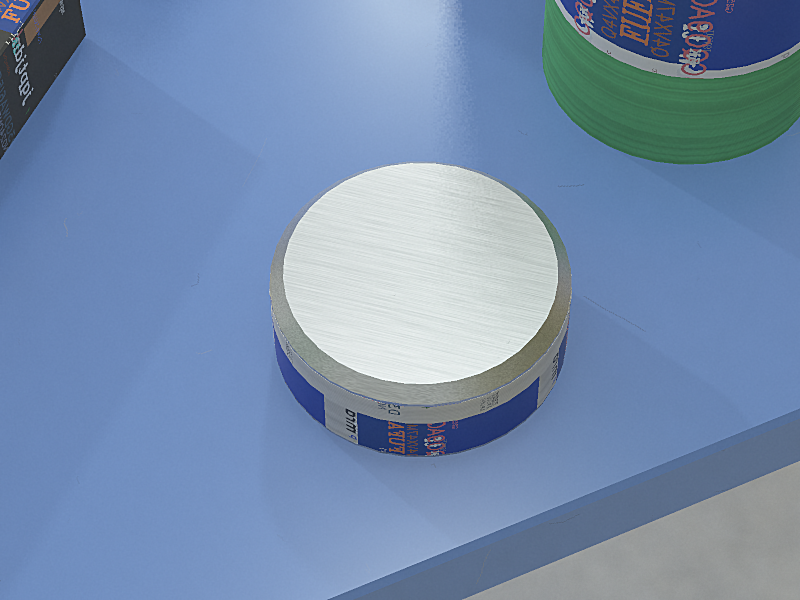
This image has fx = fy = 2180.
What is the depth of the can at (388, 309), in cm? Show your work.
True span ≈ 8.3 cm
Endpoints: (271, 309), (569, 309)
Span in pixels = 569 - 271 = 298 px
Depth = focal length × true span / span in pixels = 2180 × 8.3 / 298 = 60.7 cm
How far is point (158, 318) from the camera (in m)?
0.64
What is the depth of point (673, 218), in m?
0.66
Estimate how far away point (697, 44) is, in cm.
63.1
